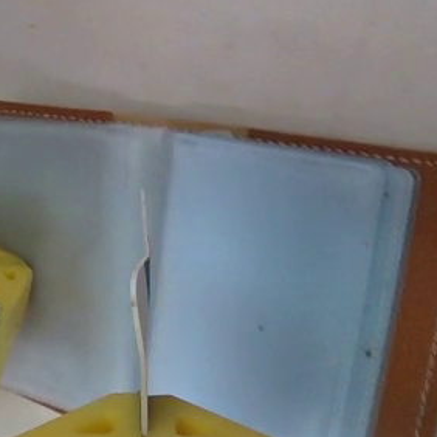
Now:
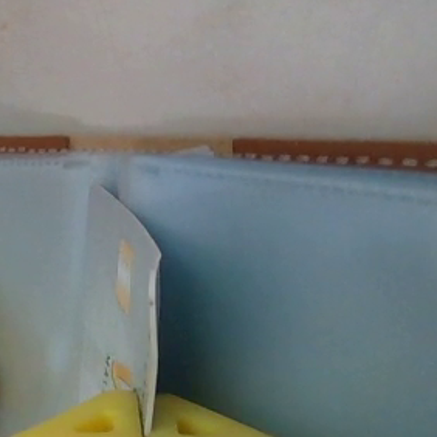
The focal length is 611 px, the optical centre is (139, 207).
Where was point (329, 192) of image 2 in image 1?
[291, 160]
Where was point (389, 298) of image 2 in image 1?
[319, 212]
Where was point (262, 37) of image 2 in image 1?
[248, 69]
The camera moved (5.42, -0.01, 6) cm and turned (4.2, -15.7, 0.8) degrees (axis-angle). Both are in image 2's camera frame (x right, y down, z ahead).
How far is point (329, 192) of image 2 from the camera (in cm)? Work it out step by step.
Same point in image 1: (291, 160)
Lens distortion: small
With the camera's turn undone = (291, 160) rotated by (-4.2, 15.7, -0.8) degrees = (486, 199)
Disparity in x = 486 - 329 = 157 px
Pixels from centre = 486 - 139 = 347 px
Depth = (focal length * move right - pixels from centre * move ahead) / disparity = (611 * 5.42 - 347 * 6) / 157 = (3311.62 - 2082) / 157 = 1229.62 / 157 = 7.8 cm
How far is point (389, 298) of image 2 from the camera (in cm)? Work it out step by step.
Same point in image 1: (319, 212)
Lens distortion: small
With the camera's turn undone = (319, 212) rotated by (-4.2, 15.7, -0.8) degrees = (524, 257)
Disparity in x = 524 - 389 = 135 px
Pixels from centre = 524 - 139 = 385 px
Depth = (focal length * move right - pixels from centre * move ahead) / disparity = (611 * 5.42 - 385 * 6) / 135 = (3311.62 - 2310) / 135 = 1001.62 / 135 = 7.4 cm
